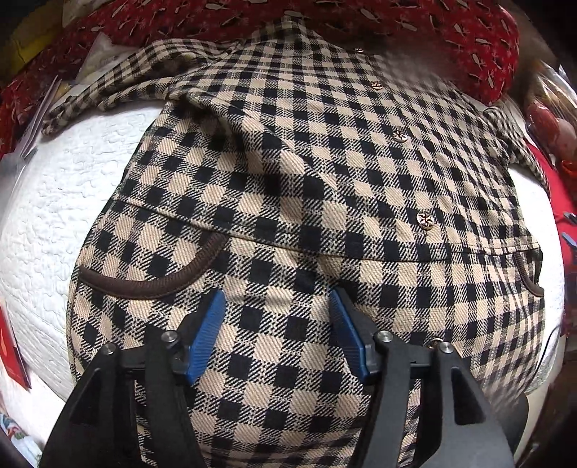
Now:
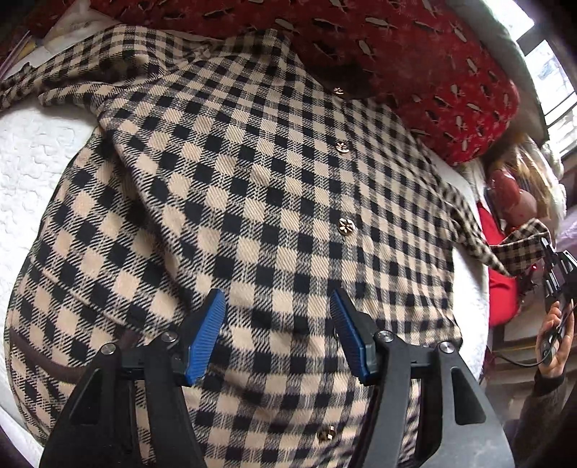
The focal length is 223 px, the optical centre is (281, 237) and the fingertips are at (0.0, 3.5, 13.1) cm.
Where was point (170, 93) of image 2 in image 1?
[223, 71]
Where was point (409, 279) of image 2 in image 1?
[474, 185]
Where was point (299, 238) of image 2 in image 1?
[361, 145]
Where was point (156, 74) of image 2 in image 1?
[206, 63]
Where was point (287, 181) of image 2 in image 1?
[338, 108]
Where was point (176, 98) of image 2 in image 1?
[230, 72]
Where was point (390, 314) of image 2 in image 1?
[466, 215]
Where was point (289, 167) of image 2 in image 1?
[337, 101]
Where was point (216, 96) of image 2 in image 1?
[261, 68]
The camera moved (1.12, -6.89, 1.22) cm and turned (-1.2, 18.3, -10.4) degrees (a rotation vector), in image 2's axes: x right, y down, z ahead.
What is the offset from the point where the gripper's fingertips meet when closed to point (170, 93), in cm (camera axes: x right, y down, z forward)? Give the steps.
In image 1: (223, 71)
Lens distortion: too large to triangulate
Depth by eye: about 14.1 cm
Right of the camera: about -9.3 cm
Down from the camera: about -12.2 cm
Offset = (right, down, depth) - fingertips = (-9.3, -12.2, 14.1) - (0.0, 3.5, 13.1) = (-9.3, -15.7, 1.0) cm
Would the fingertips close on that exact spot? no
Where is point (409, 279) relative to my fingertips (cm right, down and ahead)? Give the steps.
In image 1: (474, 185)
Lens distortion: too large to triangulate
Depth by eye: about 20.3 cm
Right of the camera: about 13.4 cm
Down from the camera: about 4.4 cm
Offset = (right, down, depth) - fingertips = (13.4, 4.4, 20.3) - (0.0, 3.5, 13.1) = (13.4, 0.9, 7.2) cm
Would the fingertips close on that exact spot? no
